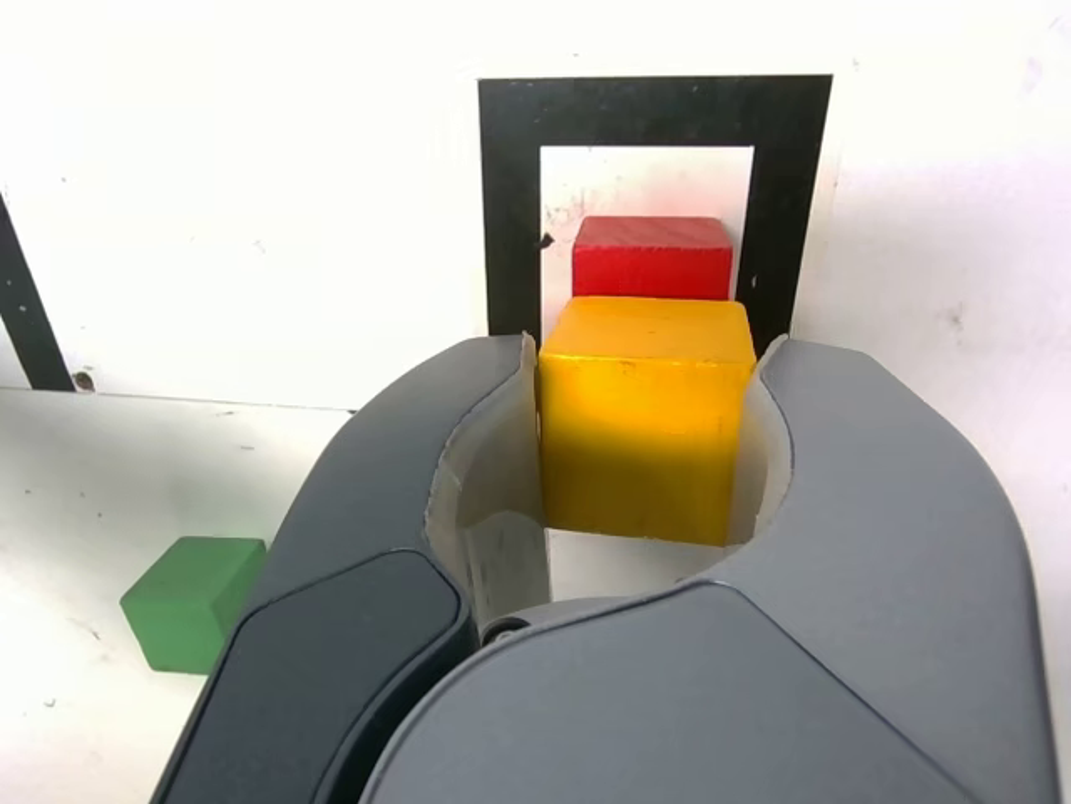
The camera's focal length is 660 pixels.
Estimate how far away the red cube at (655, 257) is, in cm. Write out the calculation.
Real size: about 3.9 cm
Edge pixels: (572, 255), (731, 259)
Size in the image = sqrt((731 - 572)^2 + (259 - 255)^2) = 159 px
Depth = focal length * real size / size in the image = 660 * 3.9 / 159 = 16.2 cm
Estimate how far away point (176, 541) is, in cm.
28.8
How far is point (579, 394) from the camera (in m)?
0.120
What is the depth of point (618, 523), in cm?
12.4
